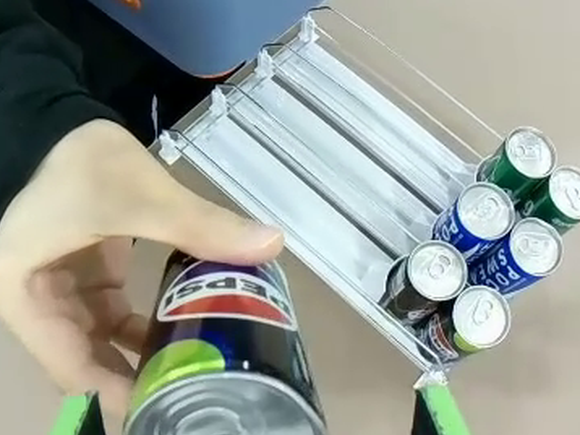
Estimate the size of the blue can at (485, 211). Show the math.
Actual span ≈ 6.4 cm
Opposite edges: (453, 244), (505, 192)
Span in the image = √((505 - 453)² + (244 - 192)²) = 74 px
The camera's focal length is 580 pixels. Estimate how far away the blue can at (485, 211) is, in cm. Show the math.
Depth = focal length × actual span / span in the image = 580 × 6.4 / 74 = 50.2 cm
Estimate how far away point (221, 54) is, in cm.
37.7
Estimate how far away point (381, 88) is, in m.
0.67
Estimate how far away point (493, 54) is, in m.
0.70
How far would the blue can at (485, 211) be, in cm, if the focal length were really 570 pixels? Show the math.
Depth = focal length × actual span / span in the image = 570 × 6.4 / 74 = 49.3 cm
